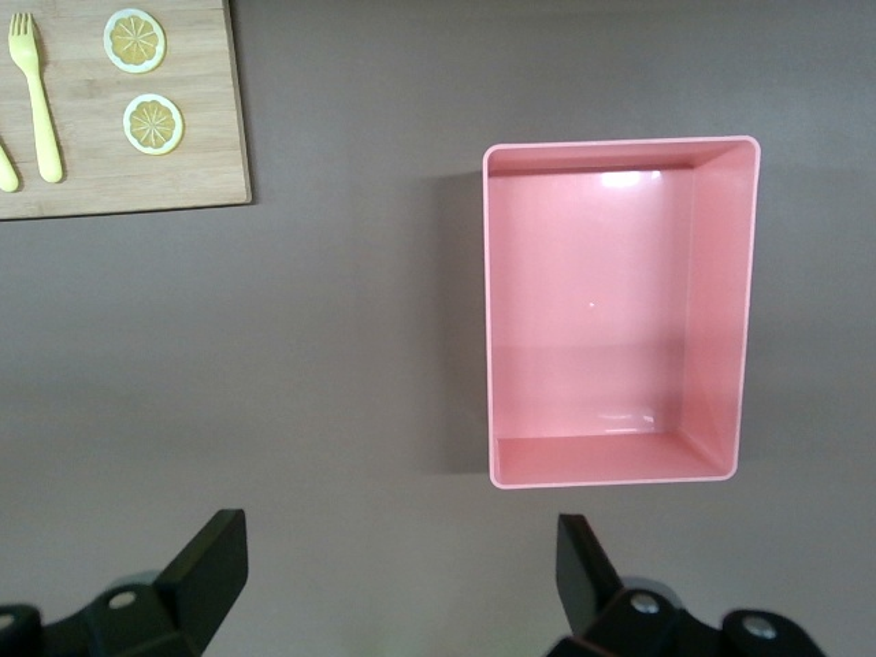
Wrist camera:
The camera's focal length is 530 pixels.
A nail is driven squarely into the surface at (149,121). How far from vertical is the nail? about 1°
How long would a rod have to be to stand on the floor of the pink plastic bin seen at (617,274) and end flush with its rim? about 9 cm
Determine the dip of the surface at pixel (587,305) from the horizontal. about 0°
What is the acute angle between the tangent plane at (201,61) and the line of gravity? about 90°
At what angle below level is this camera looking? about 80°
